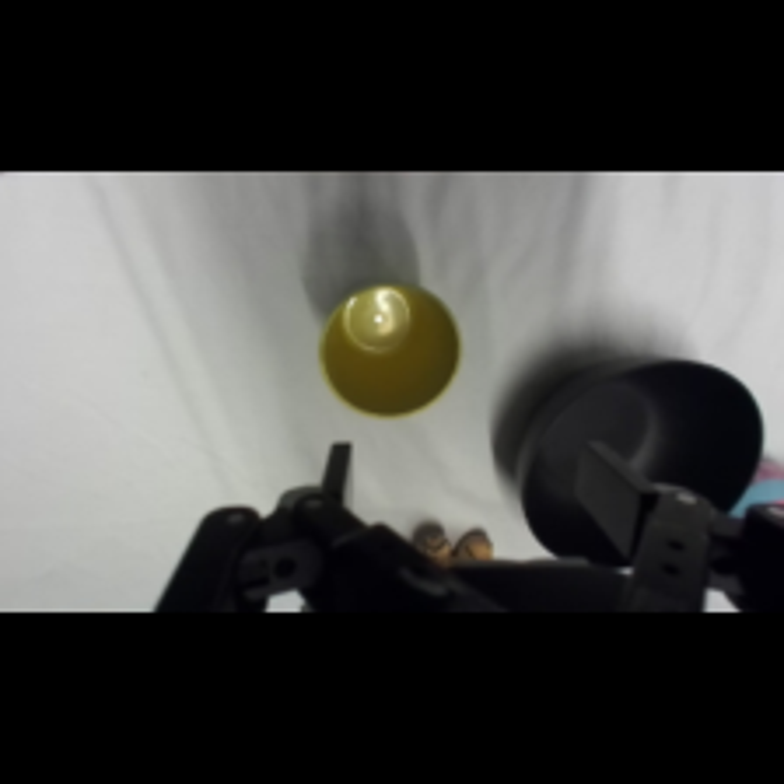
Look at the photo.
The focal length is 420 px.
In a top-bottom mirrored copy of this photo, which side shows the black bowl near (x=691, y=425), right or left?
Right.

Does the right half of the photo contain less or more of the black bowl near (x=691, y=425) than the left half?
More.

